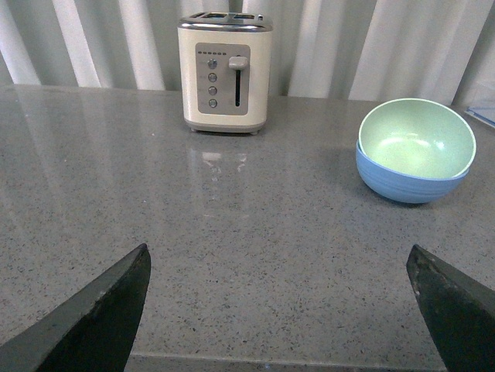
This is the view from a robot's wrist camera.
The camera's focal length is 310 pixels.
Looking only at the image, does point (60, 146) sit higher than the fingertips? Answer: Yep.
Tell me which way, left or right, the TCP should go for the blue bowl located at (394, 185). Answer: Compared with the jaws, the blue bowl located at (394, 185) is off to the right.
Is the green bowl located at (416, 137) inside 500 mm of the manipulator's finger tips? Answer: Yep.
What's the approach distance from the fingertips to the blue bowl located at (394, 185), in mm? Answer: Projected onto the approach axis, the distance from the fingertips to the blue bowl located at (394, 185) comes to 230 mm.
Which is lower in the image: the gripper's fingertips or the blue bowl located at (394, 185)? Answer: In the image, the gripper's fingertips appear lower than the blue bowl located at (394, 185).
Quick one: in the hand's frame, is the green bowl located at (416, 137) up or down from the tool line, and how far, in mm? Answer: For the arm to point straight at the green bowl located at (416, 137), its up/down shift in gripper coordinates is 79 mm down.
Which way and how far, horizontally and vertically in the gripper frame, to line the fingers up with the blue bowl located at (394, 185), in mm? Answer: In the gripper's frame, pointing the fingers straight at the blue bowl located at (394, 185) calls for a shift of 161 mm right and 102 mm down.
